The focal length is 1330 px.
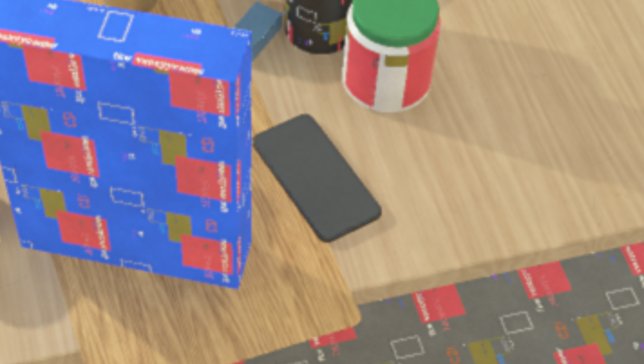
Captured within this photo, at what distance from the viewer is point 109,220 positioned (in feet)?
3.78

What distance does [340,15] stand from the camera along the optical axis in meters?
1.33

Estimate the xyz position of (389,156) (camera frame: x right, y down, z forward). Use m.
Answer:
(0.066, -0.025, 1.301)

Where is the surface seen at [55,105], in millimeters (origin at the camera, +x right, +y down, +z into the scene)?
(-209, -59, 1035)

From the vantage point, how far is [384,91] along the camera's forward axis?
1300 millimetres

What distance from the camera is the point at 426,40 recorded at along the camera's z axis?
1.26 m

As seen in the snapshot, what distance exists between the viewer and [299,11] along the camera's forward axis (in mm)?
1327

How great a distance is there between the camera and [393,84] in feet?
4.23

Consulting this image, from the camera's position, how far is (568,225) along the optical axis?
1.26 metres

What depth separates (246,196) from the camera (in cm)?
114.5
